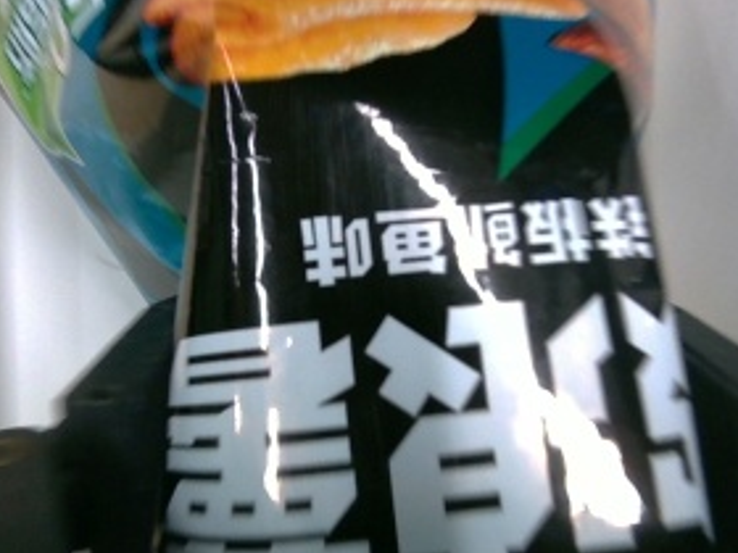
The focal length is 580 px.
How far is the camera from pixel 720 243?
149mm

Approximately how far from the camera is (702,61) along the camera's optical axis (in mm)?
150

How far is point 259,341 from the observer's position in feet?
0.197

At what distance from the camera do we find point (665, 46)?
0.161 meters

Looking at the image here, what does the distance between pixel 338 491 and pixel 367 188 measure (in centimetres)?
3.1

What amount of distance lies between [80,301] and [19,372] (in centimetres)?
2.3

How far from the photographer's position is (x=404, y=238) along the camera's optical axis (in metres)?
0.060

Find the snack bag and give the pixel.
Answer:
[433, 409]

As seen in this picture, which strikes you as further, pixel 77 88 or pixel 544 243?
pixel 77 88

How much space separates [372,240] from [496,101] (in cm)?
2.1

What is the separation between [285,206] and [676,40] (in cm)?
14.4

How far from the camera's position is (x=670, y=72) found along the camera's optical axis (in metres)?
0.159

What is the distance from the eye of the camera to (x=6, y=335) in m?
0.142

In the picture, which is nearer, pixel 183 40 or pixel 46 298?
pixel 183 40

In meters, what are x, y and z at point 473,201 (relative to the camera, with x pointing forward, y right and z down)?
(0.062, 0.011, -0.008)

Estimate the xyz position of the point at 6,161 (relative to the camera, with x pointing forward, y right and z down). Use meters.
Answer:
(0.150, -0.096, -0.030)

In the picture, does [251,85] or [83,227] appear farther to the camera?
[83,227]

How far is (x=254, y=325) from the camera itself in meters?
0.060
